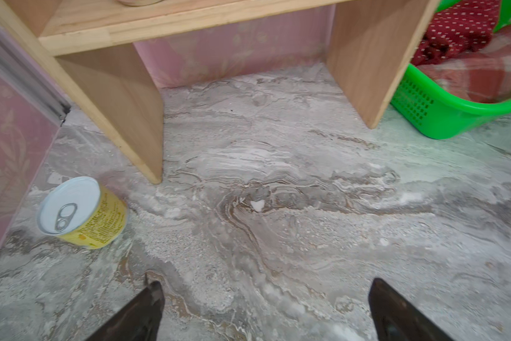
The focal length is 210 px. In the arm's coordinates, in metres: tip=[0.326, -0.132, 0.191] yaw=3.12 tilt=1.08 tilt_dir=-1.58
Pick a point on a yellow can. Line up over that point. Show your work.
Yellow can: at (83, 214)
Going straight down, the gripper lands at: (271, 312)
Offset right in the picture ≈ -0.226 m
Offset up in the picture ≈ 0.092 m
Picture right, in the arm's axes = (cos(yaw), sin(yaw)) = (cos(3.12), sin(3.12)) = (-1.000, 0.022)
Picture up, in the arm's axes = (-sin(yaw), cos(yaw)) = (-0.022, -1.000)
Move = offset right × picture right + offset up × picture up = -0.226 × (-1.000, 0.022) + 0.092 × (-0.022, -1.000) = (0.224, -0.097) m
New position = tip + move = (0.326, -0.132) + (0.224, -0.097) = (0.550, -0.229) m
Distance to move = √(0.224² + (-0.097)²) = 0.244 m
Lined up before the move (within 0.02 m)? 0.244 ≥ 0.02, so no
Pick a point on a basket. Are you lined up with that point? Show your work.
Basket: at (441, 114)
Going straight down, the gripper lands at: (271, 312)
Offset right in the picture ≈ 0.257 m
Offset up in the picture ≈ 0.231 m
Picture right, in the arm's axes = (cos(yaw), sin(yaw)) = (cos(3.12), sin(3.12)) = (-1.000, 0.022)
Picture up, in the arm's axes = (-sin(yaw), cos(yaw)) = (-0.022, -1.000)
Move = offset right × picture right + offset up × picture up = 0.257 × (-1.000, 0.022) + 0.231 × (-0.022, -1.000) = (-0.262, -0.225) m
New position = tip + move = (0.326, -0.132) + (-0.262, -0.225) = (0.064, -0.357) m
Distance to move = √((-0.262)² + (-0.225)²) = 0.345 m
Lined up (within 0.02 m)? 0.345 ≥ 0.02, so no
